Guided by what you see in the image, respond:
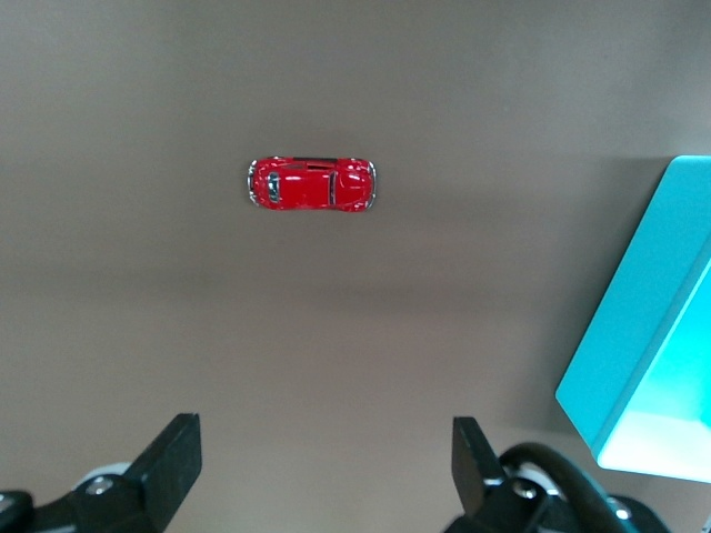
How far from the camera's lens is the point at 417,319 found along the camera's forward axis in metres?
0.440

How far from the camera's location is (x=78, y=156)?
349 mm

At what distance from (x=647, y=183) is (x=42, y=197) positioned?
0.548m

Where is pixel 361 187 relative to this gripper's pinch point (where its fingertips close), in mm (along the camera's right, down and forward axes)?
(13, -130, 207)

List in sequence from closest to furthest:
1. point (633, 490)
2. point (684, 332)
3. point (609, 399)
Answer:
point (609, 399), point (684, 332), point (633, 490)

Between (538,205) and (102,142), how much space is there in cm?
38.7

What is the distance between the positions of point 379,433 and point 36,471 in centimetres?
37.0

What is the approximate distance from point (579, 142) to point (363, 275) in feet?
0.765

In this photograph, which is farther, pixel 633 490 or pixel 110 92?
pixel 633 490

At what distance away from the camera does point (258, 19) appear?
32.7cm

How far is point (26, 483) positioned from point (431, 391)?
17.69 inches

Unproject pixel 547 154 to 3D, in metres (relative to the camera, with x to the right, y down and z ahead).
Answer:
(0.172, -0.104, 0.391)

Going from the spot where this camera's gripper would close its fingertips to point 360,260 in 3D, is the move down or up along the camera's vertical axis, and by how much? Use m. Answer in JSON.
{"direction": "up", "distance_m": 0.067}

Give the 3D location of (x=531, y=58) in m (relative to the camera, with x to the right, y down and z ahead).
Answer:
(0.146, -0.177, 0.360)

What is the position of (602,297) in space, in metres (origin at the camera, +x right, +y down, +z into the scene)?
(0.259, 0.031, 0.453)

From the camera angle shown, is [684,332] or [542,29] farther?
[684,332]

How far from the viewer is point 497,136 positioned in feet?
1.248

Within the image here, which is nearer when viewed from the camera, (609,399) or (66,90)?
(66,90)

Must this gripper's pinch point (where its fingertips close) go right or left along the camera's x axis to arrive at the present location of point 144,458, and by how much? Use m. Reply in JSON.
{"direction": "left", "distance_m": 0.049}

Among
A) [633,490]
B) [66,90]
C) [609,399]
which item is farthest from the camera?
[633,490]

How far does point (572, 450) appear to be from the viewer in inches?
20.69

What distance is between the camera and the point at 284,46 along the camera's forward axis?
336mm

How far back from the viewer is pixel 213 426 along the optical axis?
1.510ft

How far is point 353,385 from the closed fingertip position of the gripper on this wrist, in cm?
30.4

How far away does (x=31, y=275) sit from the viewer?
38.3 cm

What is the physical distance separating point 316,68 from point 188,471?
1.005ft

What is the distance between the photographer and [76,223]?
14.56 inches
